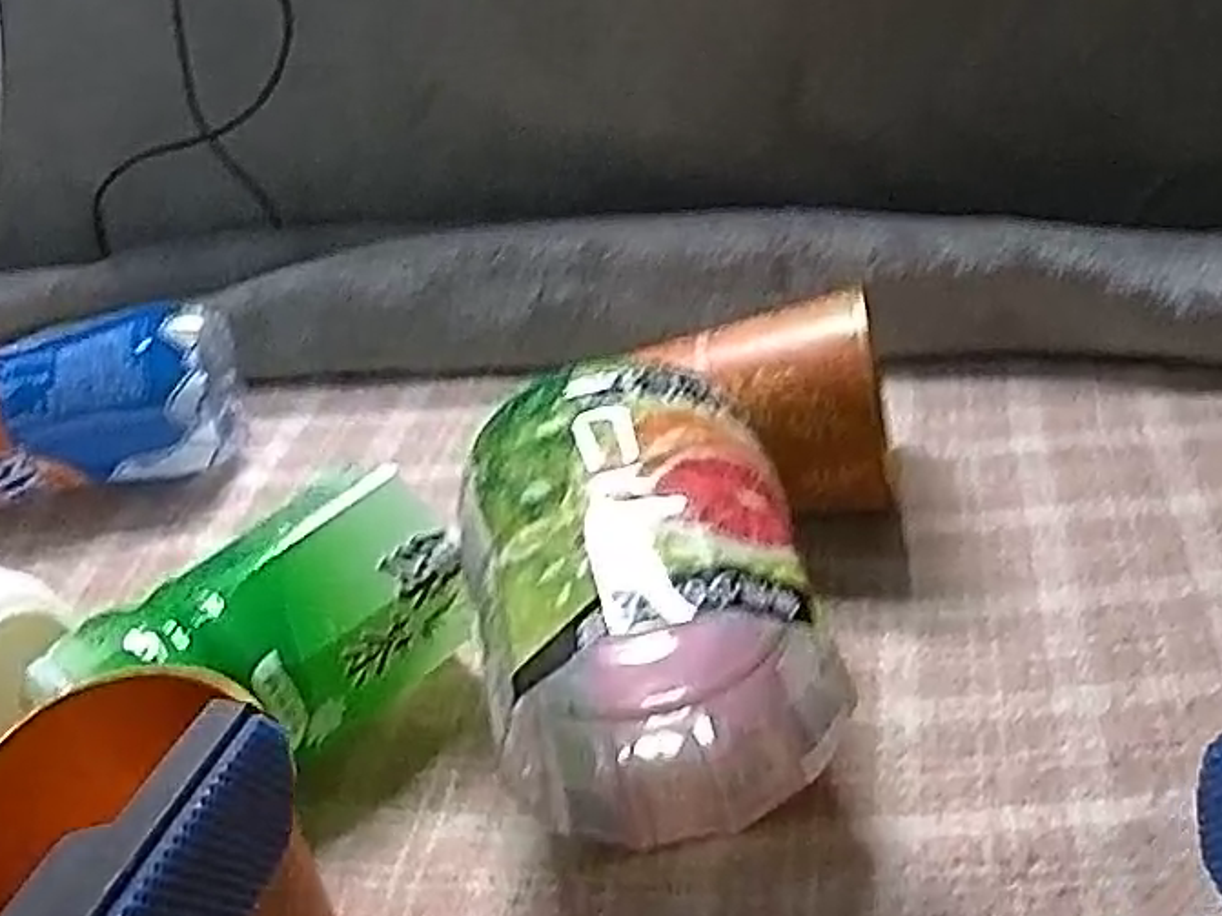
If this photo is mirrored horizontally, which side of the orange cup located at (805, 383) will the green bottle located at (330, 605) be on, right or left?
Right
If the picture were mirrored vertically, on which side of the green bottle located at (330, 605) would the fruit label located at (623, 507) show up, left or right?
Right
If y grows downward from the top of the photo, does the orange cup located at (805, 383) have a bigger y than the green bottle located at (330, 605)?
No
